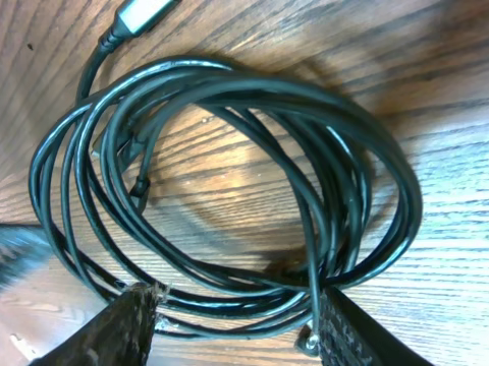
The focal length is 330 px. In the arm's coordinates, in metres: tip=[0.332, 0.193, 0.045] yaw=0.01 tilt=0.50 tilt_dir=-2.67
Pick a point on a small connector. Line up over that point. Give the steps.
Small connector: pixel (144, 15)
Spot straight below the gripper: (301, 195)
Error right in the picture ≈ -0.063 m
Error up in the picture ≈ 0.062 m
Picture right, in the arm's axes = (cos(yaw), sin(yaw)) = (cos(0.01), sin(0.01)) = (1.000, 0.010)
Picture up, in the arm's axes = (-sin(yaw), cos(yaw)) = (-0.010, 1.000)
Move = error right × picture right + error up × picture up = -0.063 × (1.000, 0.010) + 0.062 × (-0.010, 1.000) = (-0.064, 0.061) m
Target = tip + move = (0.332, 0.193) + (-0.064, 0.061) = (0.268, 0.254) m
Distance to move = √((-0.064)² + 0.061²) = 0.088 m
Already lined up (within 0.02 m)? 0.088 ≥ 0.02, so no
